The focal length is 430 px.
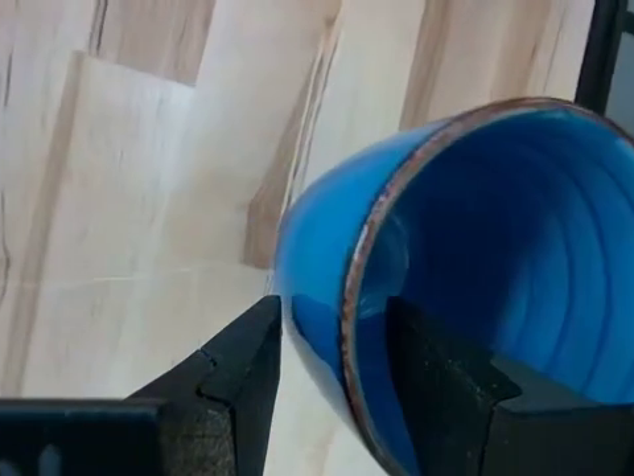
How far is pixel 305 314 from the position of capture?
9.5 centimetres

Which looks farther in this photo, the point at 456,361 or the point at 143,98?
the point at 143,98

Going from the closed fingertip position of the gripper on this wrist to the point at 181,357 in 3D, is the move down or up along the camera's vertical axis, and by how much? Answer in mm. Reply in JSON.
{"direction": "down", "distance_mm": 27}

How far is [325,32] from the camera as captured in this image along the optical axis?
0.180 meters

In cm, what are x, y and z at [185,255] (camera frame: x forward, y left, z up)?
(16.6, 5.1, -0.7)

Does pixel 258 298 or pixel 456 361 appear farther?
pixel 258 298

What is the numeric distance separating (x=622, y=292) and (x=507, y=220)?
3.3 centimetres

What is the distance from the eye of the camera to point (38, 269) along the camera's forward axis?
14.9cm

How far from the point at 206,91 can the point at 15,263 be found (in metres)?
0.094

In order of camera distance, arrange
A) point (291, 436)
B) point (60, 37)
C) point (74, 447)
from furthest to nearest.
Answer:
point (291, 436) > point (60, 37) > point (74, 447)

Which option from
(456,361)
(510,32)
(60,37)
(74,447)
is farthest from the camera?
(510,32)

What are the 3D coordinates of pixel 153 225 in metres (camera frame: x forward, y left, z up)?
(0.161, 0.062, 0.005)

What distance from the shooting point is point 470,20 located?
0.664ft

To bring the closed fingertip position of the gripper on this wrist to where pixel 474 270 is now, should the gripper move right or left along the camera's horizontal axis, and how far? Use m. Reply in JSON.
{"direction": "right", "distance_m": 0.046}

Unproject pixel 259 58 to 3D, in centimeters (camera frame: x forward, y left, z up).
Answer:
(17.1, 2.3, 7.2)

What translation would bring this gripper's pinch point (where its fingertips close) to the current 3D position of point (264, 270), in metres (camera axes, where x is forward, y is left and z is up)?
(0.066, 0.027, 0.007)

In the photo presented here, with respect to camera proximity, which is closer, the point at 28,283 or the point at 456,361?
the point at 456,361

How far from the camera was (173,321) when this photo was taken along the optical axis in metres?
0.165

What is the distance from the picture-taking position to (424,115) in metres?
0.197

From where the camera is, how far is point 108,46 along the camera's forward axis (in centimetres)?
15.3

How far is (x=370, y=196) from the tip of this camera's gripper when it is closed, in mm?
40

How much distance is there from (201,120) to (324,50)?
0.060m

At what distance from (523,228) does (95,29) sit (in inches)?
6.27

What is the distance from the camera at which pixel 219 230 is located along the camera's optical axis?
0.556 ft

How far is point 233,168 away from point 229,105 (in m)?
0.025

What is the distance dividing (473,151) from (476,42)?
11.7 cm

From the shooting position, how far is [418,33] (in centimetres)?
19.4
